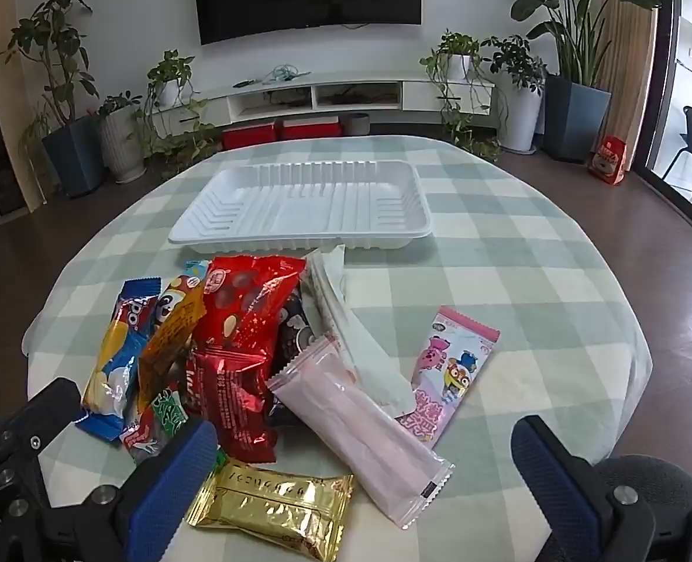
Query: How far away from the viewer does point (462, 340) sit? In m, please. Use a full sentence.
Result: The camera sees point (462, 340) at a depth of 0.24m.
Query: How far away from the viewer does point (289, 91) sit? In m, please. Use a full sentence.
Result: The camera sees point (289, 91) at a depth of 2.01m.
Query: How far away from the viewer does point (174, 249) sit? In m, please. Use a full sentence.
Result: The camera sees point (174, 249) at a depth of 0.40m.
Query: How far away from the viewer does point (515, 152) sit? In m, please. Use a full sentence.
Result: The camera sees point (515, 152) at a depth of 2.01m.
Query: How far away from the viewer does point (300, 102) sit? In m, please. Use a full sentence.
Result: The camera sees point (300, 102) at a depth of 2.04m.
